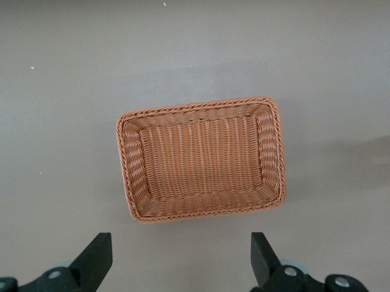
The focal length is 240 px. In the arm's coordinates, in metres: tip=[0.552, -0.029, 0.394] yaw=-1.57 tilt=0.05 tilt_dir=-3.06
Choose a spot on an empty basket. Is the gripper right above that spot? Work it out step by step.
Empty basket: pixel (201, 106)
Going straight down, the gripper lands at: (192, 152)
Offset right in the picture ≈ 0.022 m
Offset up in the picture ≈ 0.102 m
Picture right, in the arm's axes = (cos(yaw), sin(yaw)) = (cos(-1.57), sin(-1.57)) = (0.001, -1.000)
Picture up, in the arm's axes = (-sin(yaw), cos(yaw)) = (1.000, 0.001)
Move = offset right · picture right + offset up · picture up = 0.022 · (0.001, -1.000) + 0.102 · (1.000, 0.001) = (0.102, -0.022) m
Target = tip + move = (0.552, -0.029) + (0.102, -0.022) = (0.654, -0.051) m
Length of the move = √(0.102² + (-0.022)²) = 0.104 m
Lined up (within 0.02 m)? 0.104 ≥ 0.02, so no
